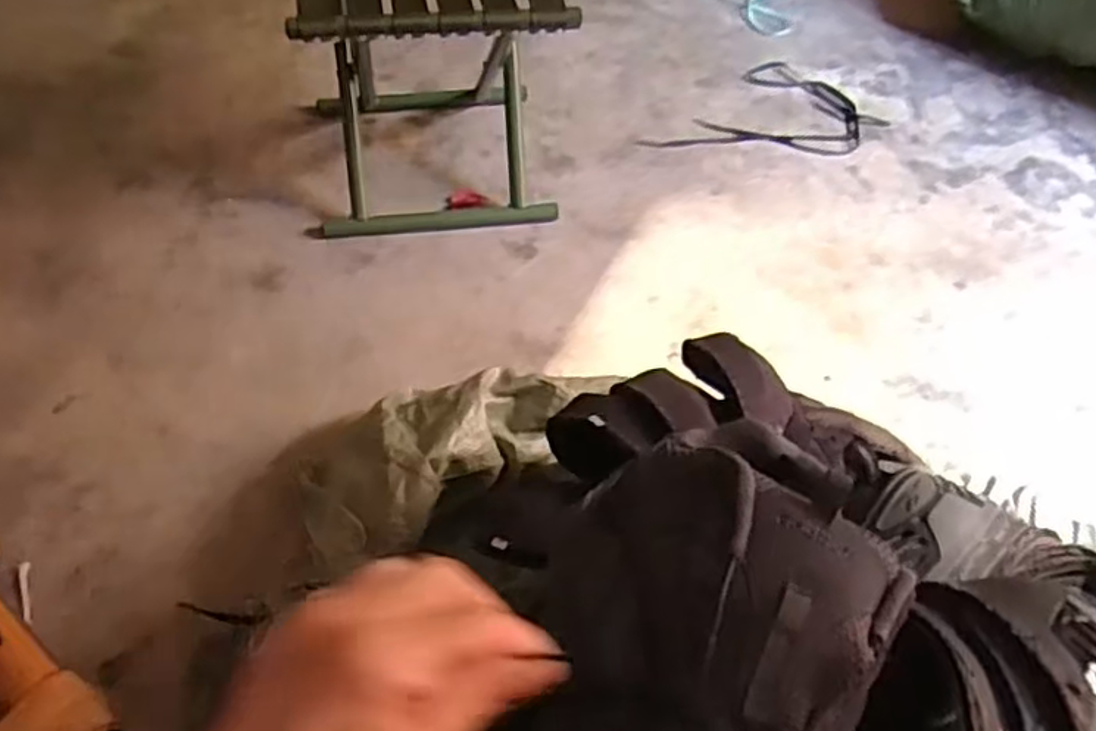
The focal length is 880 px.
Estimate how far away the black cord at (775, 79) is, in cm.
127.9
